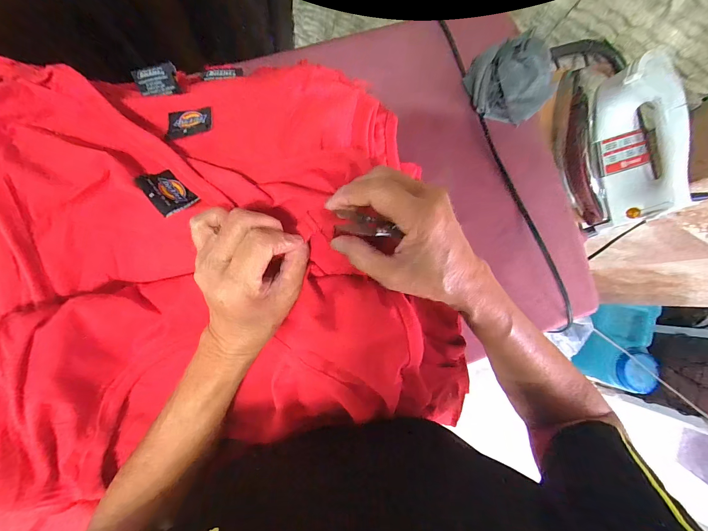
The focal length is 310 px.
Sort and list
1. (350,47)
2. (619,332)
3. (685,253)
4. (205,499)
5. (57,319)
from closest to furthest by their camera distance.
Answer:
(57,319), (205,499), (350,47), (685,253), (619,332)

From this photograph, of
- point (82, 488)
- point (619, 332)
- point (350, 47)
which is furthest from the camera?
point (619, 332)

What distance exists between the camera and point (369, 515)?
0.310 m

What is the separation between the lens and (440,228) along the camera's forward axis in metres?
0.214

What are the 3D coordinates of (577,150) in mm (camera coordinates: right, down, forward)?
(335, -172, 464)

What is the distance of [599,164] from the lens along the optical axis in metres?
0.429

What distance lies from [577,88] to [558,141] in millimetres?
75

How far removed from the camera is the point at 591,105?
0.429 metres

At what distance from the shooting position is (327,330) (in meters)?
0.238

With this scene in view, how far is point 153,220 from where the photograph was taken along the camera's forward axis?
29.0cm

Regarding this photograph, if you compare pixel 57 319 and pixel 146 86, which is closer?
pixel 57 319

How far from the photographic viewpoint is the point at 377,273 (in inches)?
9.45

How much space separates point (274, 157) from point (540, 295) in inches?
15.53

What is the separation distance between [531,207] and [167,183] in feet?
1.481

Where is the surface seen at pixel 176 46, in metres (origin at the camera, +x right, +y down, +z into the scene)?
(-0.287, -0.355, 0.500)

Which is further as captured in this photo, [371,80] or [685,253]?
[685,253]

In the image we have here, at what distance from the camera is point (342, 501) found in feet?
1.049

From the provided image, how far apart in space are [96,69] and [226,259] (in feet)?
1.348

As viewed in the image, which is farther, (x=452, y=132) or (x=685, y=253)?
(x=685, y=253)

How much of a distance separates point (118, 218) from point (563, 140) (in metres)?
0.579

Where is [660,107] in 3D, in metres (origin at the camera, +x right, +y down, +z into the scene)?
(0.366, -0.188, 0.369)

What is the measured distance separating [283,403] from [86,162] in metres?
0.264

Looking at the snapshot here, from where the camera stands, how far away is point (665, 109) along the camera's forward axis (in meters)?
0.366
